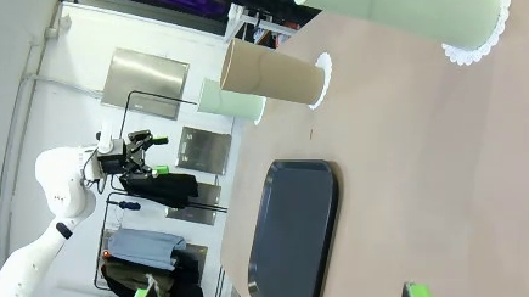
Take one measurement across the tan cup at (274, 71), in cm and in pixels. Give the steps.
Physical span ≈ 7.1 cm
Edges: (268, 96), (279, 53)
Span in pixels = sqrt((279 - 268)^2 + (96 - 53)^2) = 44 px
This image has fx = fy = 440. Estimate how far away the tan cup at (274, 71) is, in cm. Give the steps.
Distance = focal length * physical span / span in pixels = 440 * 7.1 / 44 = 71.0 cm
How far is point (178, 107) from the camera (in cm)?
440.1
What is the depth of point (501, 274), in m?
0.275
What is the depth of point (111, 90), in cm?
427.7
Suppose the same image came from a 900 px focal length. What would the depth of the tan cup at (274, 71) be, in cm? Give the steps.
Distance = focal length * physical span / span in pixels = 900 * 7.1 / 44 = 145.2 cm
